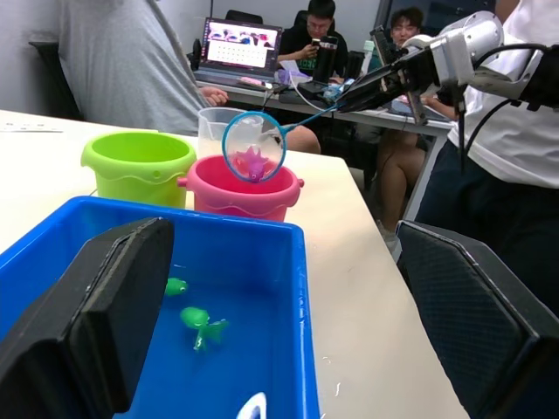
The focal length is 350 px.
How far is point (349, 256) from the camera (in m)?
0.417
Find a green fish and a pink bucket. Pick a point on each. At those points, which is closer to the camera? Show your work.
Green fish: pixel (195, 318), depth ≈ 25.9 cm
Pink bucket: pixel (222, 194), depth ≈ 31.3 cm
Comparison: 25.9 < 31.3
Answer: green fish
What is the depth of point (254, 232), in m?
0.289
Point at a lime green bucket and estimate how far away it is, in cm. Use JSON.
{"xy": [138, 165], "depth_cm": 33.6}
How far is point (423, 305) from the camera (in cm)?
8.5
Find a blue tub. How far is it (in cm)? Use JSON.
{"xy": [260, 362], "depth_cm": 24.4}
